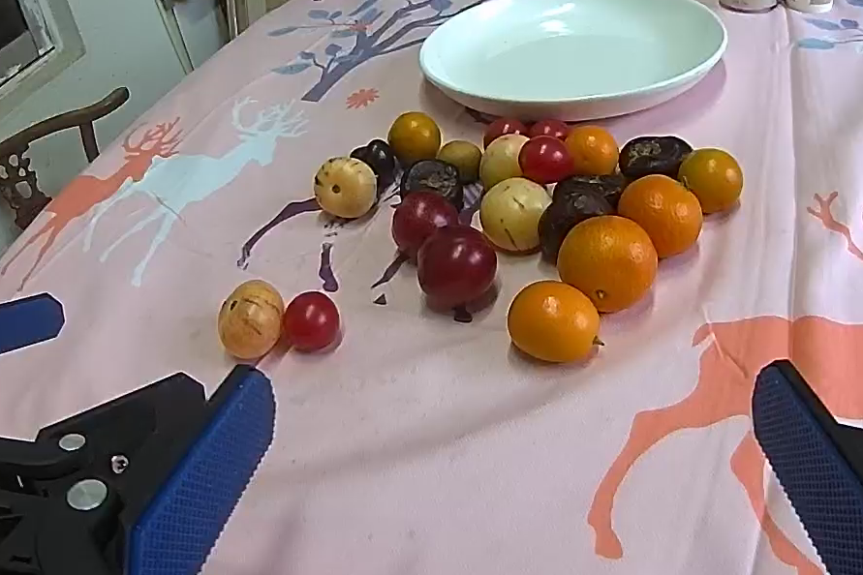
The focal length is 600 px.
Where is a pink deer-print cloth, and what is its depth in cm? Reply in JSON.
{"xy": [482, 569], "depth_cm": 18.9}
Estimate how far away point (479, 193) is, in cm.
38.5
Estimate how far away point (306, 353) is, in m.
0.291
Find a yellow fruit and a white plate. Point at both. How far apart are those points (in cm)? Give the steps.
Yellow fruit: at (552, 319), depth ≈ 25.8 cm
White plate: at (573, 53), depth ≈ 52.1 cm
Offset in the image plane ≈ 18.7 cm
Depth offset = 52.1 − 25.8 = 26.3 cm
Distance = √(offset in the image plane² + depth offset²) = √(18.7² + 26.3²) = 32.3 cm
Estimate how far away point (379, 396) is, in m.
0.265
